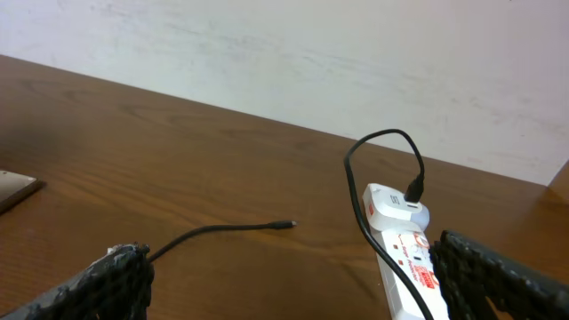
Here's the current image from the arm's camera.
What's the straight-line gap from fingertip to the socket seen at (407,257)?
[1] 522 mm
[2] 261 mm
2
Say whether the phone seen at (13,189) is left of the gripper.
[1] No
[2] Yes
2
What's the straight-line gap from fingertip to the charger seen at (283,225)?
[1] 65 mm
[2] 33 mm
[3] 128 mm
[4] 251 mm
4
